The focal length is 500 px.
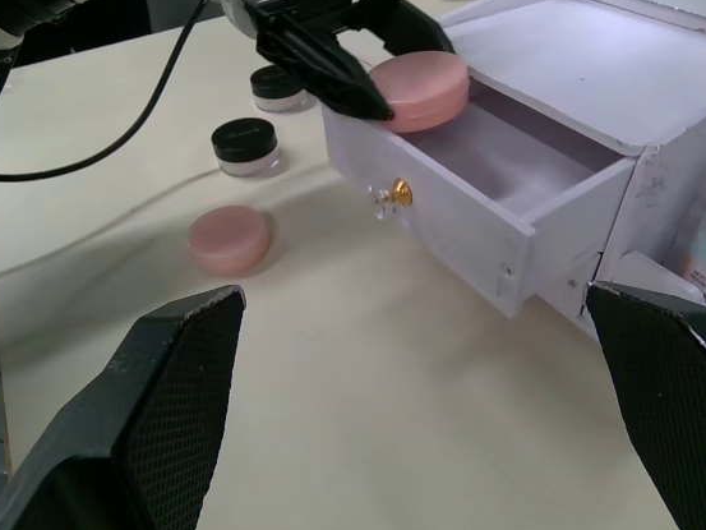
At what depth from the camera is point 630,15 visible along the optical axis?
0.975 ft

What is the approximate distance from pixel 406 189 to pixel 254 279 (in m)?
0.146

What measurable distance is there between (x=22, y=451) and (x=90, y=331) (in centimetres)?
7.7

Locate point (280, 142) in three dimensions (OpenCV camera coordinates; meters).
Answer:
(-0.066, -0.111, 0.457)

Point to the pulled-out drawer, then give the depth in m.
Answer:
(475, 215), 0.200 m

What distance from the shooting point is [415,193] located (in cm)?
23.4

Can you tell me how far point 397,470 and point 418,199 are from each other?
129 mm

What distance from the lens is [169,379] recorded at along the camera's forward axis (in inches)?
2.62

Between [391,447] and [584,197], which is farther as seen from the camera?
[391,447]

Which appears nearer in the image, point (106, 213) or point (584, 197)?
point (584, 197)

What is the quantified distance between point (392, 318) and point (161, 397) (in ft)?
0.817

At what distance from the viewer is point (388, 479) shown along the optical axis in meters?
0.239

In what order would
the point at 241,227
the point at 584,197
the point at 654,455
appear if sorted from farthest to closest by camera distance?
the point at 241,227
the point at 584,197
the point at 654,455

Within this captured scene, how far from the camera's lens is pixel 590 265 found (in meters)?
0.246

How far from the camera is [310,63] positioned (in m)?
0.233

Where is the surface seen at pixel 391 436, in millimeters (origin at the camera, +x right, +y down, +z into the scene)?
(19, 86, 254)

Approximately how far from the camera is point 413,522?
22.5 centimetres

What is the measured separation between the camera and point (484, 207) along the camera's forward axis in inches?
7.58
